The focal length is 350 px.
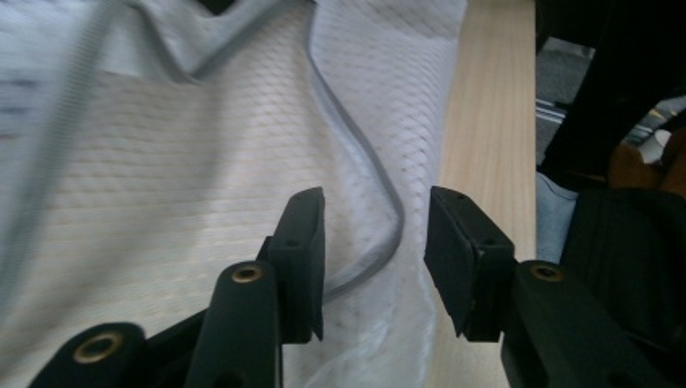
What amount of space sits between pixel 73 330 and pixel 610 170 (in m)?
0.450

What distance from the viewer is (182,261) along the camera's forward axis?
133mm

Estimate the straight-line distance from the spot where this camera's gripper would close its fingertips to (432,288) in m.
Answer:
0.047

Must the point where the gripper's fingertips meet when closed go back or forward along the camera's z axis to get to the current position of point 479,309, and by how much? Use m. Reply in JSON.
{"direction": "back", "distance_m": 0.039}

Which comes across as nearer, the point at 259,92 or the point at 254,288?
the point at 254,288

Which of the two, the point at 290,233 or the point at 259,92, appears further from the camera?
the point at 259,92

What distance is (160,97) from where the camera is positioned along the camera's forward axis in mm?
164

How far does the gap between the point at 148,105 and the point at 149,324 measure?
0.097m

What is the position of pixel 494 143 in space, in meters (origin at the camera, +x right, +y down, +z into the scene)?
(0.078, -0.026, 0.181)

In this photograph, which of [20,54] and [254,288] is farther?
[20,54]

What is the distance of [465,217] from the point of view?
3.30 inches

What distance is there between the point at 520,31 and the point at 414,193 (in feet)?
0.510

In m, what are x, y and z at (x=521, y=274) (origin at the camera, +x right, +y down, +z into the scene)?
(0.034, 0.015, 0.067)

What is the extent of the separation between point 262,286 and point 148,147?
0.118 meters

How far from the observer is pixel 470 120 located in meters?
0.186

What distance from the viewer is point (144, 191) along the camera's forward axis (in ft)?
0.466

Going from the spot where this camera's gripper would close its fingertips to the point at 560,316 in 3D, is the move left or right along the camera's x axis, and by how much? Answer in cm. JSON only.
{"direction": "right", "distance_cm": 2.6}

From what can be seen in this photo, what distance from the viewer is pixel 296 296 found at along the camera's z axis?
0.072m

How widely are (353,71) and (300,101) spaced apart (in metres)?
0.034

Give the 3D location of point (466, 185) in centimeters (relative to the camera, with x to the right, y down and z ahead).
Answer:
(5.9, -0.4, 16.6)

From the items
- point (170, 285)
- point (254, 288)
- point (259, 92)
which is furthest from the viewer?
point (259, 92)

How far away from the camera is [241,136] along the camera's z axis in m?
0.162

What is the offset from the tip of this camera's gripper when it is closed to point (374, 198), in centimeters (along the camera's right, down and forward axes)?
(0.4, -0.6, 3.8)

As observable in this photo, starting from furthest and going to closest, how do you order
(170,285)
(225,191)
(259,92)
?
(259,92), (225,191), (170,285)

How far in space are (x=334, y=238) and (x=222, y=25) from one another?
13.2cm

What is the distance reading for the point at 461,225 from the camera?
0.263 ft

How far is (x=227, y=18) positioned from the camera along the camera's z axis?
0.620ft
